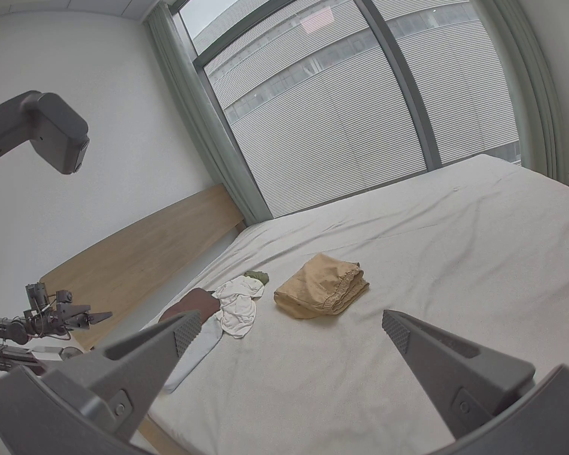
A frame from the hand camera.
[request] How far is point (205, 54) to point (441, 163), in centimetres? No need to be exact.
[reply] The distance is about 210 centimetres.
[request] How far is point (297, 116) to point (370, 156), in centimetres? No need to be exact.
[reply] The distance is about 62 centimetres.
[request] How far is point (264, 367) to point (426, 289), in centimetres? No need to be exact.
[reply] The distance is about 45 centimetres.
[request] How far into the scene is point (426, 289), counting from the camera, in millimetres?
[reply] 402 millimetres or so.
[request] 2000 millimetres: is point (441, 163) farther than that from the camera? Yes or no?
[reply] no
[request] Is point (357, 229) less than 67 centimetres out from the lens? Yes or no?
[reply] no
